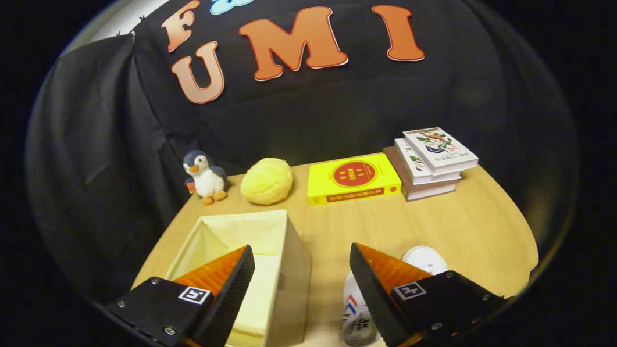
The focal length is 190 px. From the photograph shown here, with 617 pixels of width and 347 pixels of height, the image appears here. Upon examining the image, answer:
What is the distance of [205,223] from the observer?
0.320m

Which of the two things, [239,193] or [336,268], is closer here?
[336,268]

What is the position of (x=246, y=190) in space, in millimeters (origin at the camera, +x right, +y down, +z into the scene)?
(-178, 58, 527)

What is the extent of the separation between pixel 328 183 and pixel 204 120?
680mm

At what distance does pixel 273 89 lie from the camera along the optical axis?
658 millimetres

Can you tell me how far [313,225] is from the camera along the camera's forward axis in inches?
17.44

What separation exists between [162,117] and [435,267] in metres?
1.224

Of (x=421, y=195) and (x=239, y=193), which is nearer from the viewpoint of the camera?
(x=421, y=195)

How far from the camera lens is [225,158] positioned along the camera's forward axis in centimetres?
89.3

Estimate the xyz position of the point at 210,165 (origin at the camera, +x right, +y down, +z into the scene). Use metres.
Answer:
(-0.345, -0.030, 0.614)

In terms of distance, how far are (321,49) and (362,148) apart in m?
0.467

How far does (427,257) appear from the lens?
0.821ft

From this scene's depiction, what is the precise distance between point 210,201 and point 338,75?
27.47 inches

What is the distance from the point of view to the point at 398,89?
587mm

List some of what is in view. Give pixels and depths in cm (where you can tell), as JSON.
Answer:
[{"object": "storage box", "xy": [275, 244]}, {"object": "white shoe", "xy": [356, 316]}, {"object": "book covers", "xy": [354, 176], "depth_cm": 52.1}]

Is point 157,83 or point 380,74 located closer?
point 380,74

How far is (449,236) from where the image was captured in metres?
0.297

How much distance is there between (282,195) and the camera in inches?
21.29
